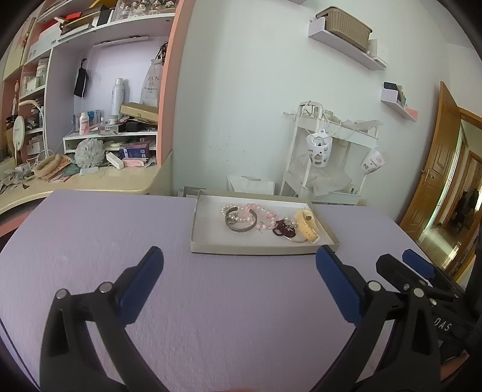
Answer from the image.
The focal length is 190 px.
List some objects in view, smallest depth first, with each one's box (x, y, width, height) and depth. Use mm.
shallow white box: [191, 190, 149, 65]; 349 mm
pink bead bracelet: [238, 204, 38, 26]; 412 mm
yellow watch: [295, 210, 25, 33]; 415 mm
white pearl bracelet: [221, 205, 34, 18]; 415 mm
purple box: [119, 142, 31, 17]; 579 mm
white hanging bucket: [306, 131, 27, 36]; 584 mm
white hanging bucket: [361, 148, 24, 26]; 660 mm
white rolling cart: [280, 101, 98, 104]; 693 mm

